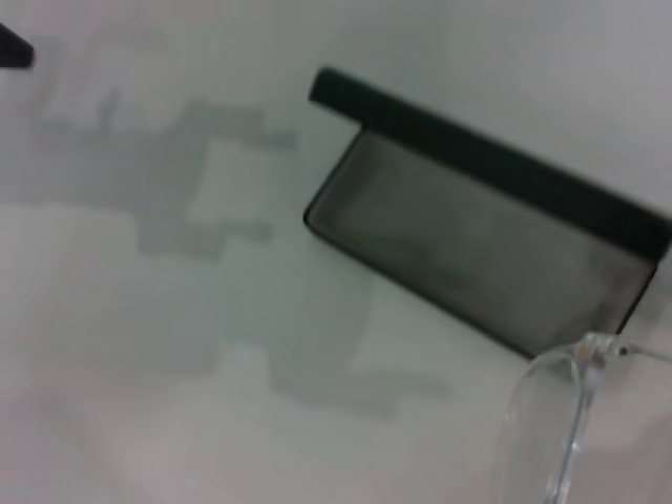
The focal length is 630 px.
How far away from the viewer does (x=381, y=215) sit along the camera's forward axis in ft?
1.084

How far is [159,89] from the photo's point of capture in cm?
41.6

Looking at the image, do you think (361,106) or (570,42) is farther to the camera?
(570,42)

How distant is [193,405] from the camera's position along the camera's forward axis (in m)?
0.324

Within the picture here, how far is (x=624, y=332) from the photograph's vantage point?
28.4 cm

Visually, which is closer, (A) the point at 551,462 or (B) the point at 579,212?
(B) the point at 579,212

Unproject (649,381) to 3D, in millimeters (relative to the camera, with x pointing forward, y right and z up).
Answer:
(276, 132, -55)

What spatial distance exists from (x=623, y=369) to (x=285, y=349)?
0.157 metres

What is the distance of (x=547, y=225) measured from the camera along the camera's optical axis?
0.307 metres

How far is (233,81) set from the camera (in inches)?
15.58

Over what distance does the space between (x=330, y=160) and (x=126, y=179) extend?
13.3 centimetres

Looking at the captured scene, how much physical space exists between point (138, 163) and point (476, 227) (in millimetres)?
213

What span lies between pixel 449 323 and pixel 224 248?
0.432 feet

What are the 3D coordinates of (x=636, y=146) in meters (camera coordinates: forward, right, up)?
(0.313, 0.143, 0.053)

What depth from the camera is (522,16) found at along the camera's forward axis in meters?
0.358

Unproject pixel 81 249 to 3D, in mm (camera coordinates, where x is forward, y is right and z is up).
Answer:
(384, -157, 3)

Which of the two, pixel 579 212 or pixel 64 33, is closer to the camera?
pixel 579 212

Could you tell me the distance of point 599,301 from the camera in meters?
0.289

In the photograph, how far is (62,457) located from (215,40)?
0.266m

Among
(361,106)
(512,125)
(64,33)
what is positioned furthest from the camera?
(64,33)

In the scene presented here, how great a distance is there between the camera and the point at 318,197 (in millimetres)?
333

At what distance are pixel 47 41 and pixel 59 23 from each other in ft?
0.052

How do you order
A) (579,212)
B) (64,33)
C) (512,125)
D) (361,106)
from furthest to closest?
(64,33)
(512,125)
(361,106)
(579,212)
